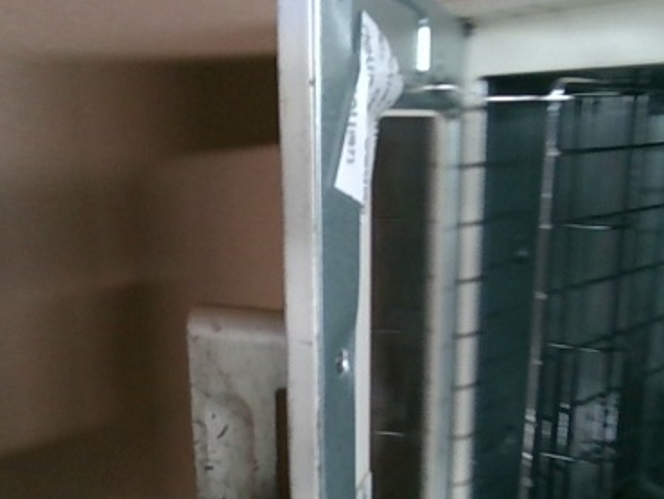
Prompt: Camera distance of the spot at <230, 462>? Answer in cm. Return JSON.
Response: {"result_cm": 15.3}

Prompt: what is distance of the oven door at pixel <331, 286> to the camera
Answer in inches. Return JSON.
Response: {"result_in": 5.5}

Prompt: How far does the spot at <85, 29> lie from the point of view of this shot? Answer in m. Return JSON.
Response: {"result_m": 0.217}

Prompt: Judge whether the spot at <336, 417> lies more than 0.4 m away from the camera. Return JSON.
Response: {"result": false}

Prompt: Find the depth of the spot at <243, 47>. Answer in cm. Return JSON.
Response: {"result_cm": 25.4}

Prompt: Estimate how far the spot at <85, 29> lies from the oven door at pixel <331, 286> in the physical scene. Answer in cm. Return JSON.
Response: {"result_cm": 13.2}

